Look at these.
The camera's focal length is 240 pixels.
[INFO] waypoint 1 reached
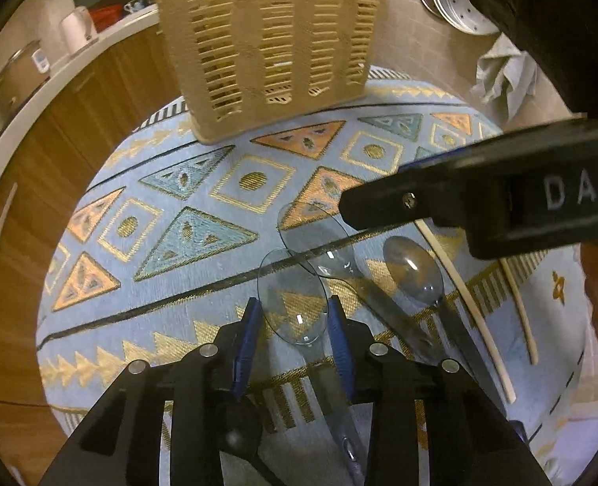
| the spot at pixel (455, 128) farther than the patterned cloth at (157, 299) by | 86 millimetres |
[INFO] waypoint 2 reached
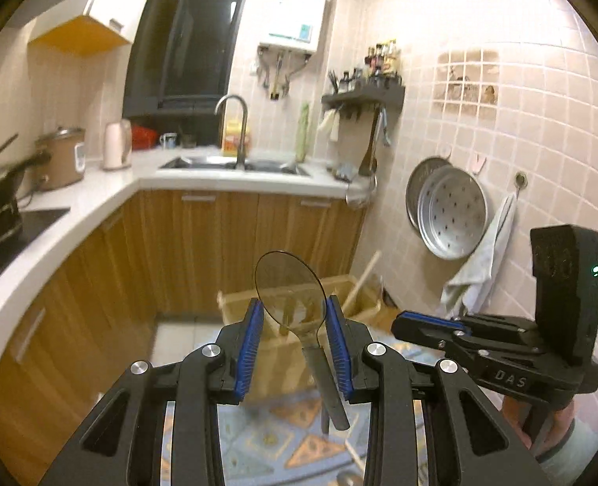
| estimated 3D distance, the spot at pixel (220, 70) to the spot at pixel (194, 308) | 1413 millimetres |
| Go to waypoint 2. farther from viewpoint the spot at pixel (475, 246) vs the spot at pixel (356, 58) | the spot at pixel (356, 58) |
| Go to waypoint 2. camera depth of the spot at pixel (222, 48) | 1086 millimetres |
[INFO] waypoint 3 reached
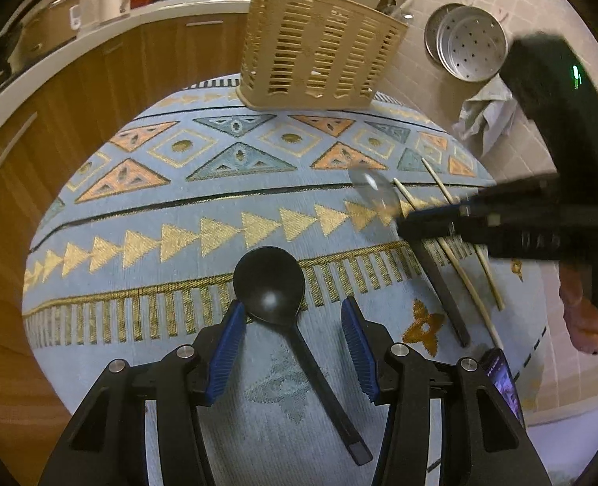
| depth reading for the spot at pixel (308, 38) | 175 millimetres |
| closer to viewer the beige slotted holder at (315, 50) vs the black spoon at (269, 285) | the black spoon |
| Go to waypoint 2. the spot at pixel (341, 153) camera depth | 1354 millimetres |
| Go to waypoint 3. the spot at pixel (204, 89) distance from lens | 243 millimetres |
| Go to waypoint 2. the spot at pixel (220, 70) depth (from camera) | 1159 millimetres |
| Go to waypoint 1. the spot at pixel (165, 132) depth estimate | 195 millimetres |
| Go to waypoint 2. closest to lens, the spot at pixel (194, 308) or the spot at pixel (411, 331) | the spot at pixel (411, 331) |
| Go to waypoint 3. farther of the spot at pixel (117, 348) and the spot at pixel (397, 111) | the spot at pixel (397, 111) |
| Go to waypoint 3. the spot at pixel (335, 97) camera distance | 257 millimetres |
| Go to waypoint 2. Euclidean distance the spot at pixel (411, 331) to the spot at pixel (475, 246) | 522 millimetres |
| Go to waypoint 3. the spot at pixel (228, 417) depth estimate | 97 millimetres |
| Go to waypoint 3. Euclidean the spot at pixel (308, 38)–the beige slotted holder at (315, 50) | 17 millimetres |
